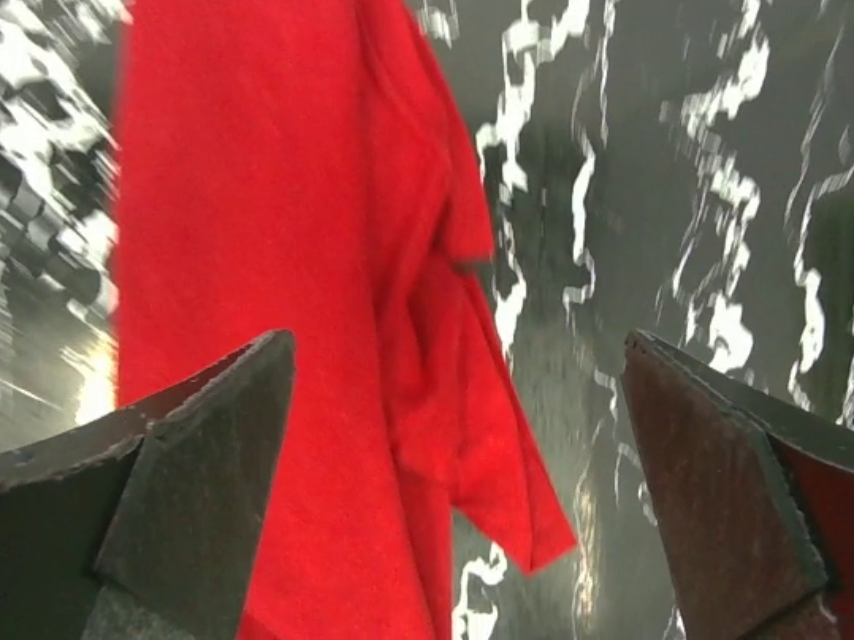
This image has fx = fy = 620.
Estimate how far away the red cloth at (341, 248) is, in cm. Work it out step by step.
Physical size ≈ 16.9 cm
Edge pixels: (119, 306), (485, 211)
Size in the image = √((485 − 119)² + (306 − 211)²) = 378 px
Depth = focal length × physical size / size in the image = 620 × 16.9 / 378 = 27.7 cm
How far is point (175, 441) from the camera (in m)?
0.089
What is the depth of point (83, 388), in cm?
27.0
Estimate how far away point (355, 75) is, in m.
0.282
